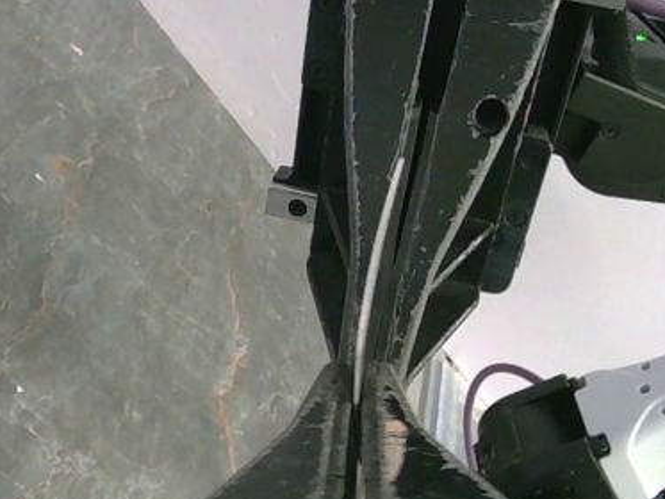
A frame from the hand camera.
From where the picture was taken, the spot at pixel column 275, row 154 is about 706 mm away.
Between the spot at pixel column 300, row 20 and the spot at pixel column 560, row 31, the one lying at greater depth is the spot at pixel column 300, row 20.
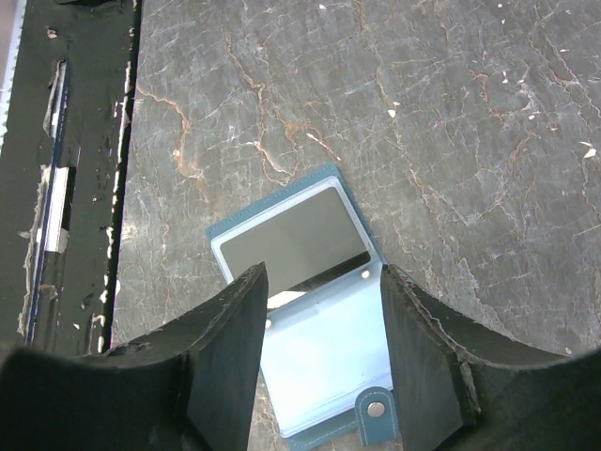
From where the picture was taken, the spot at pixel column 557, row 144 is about 248 mm away.
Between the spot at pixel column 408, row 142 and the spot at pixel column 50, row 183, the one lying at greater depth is the spot at pixel column 50, row 183.
